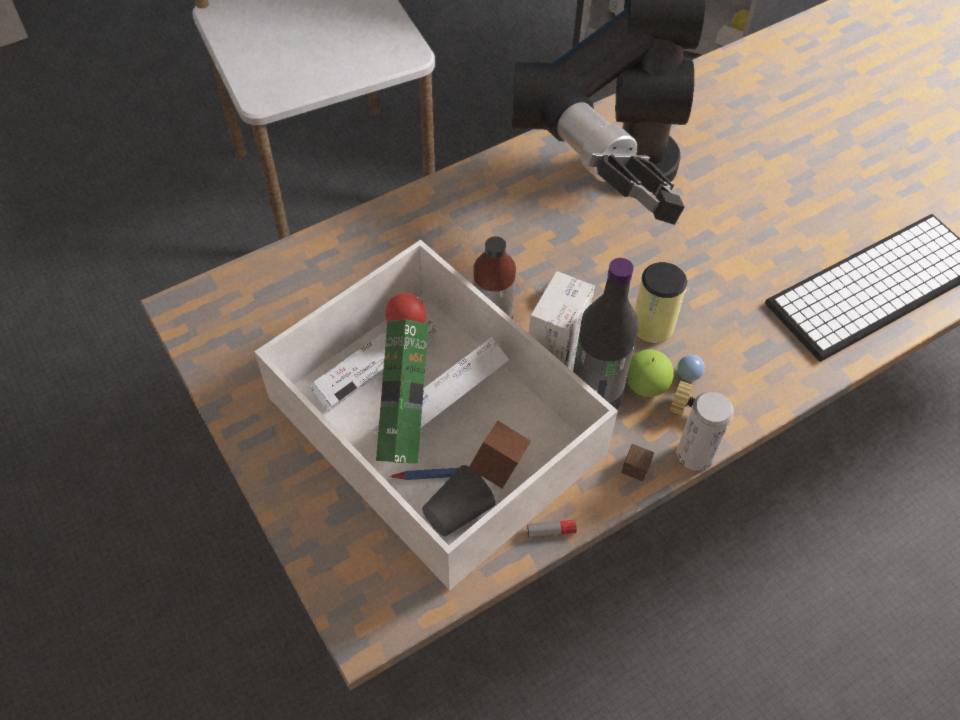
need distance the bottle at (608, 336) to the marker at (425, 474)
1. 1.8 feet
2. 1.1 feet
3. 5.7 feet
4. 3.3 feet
2
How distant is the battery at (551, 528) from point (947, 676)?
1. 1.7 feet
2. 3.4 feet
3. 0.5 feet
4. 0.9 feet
2
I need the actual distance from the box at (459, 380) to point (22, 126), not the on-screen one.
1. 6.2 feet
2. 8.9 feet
1
